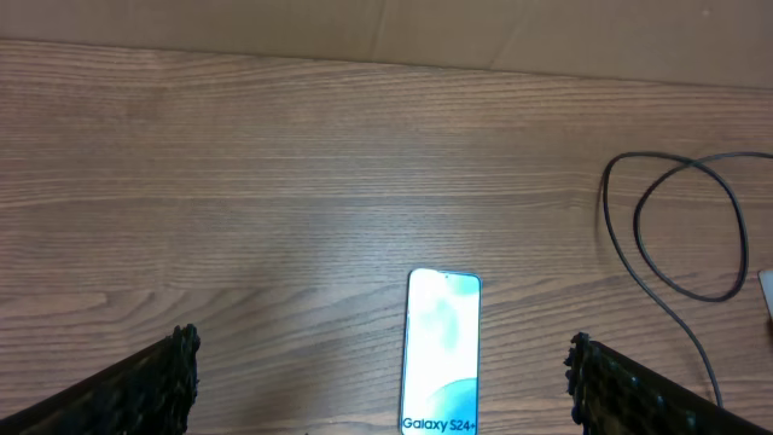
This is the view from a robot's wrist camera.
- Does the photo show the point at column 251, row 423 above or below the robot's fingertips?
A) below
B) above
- A) below
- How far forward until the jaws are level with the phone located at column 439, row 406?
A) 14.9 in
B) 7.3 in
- B) 7.3 in
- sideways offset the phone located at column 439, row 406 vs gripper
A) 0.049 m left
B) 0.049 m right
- B) 0.049 m right
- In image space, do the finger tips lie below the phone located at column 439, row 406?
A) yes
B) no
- B) no
